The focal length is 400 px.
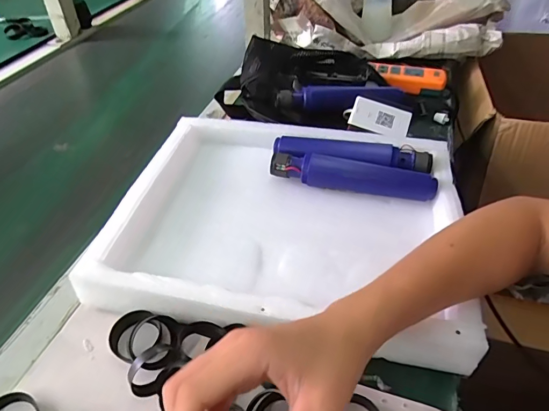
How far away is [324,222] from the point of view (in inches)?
17.40

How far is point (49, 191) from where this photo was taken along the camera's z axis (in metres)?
0.580

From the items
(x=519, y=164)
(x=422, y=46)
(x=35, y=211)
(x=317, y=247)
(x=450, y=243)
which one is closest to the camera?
(x=450, y=243)

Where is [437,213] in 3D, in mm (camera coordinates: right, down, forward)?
(180, 9, 443)

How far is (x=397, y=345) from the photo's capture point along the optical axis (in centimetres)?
33.8

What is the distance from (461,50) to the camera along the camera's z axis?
0.736 m

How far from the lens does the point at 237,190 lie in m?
0.485

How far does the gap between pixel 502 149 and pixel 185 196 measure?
516 millimetres

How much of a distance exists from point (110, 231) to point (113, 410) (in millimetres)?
157

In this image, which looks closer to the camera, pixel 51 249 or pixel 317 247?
pixel 317 247

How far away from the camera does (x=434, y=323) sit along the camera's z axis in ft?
1.089

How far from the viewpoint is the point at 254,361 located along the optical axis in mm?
223

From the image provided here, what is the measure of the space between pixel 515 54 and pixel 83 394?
0.990m

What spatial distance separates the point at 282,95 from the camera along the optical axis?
22.98 inches

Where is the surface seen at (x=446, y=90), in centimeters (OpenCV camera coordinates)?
(29.2, -19.4, 68.1)

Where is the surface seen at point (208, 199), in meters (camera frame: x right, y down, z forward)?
(-0.078, -0.007, 0.472)

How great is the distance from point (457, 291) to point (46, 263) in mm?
539

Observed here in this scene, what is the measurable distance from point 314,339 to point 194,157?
333 mm

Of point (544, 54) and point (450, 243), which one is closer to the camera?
point (450, 243)

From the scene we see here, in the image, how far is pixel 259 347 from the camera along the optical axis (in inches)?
8.98

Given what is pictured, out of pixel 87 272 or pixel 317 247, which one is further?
pixel 317 247

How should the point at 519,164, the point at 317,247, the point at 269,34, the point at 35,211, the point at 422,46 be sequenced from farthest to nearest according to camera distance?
the point at 269,34, the point at 422,46, the point at 519,164, the point at 35,211, the point at 317,247

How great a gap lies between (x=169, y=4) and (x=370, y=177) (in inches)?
40.16
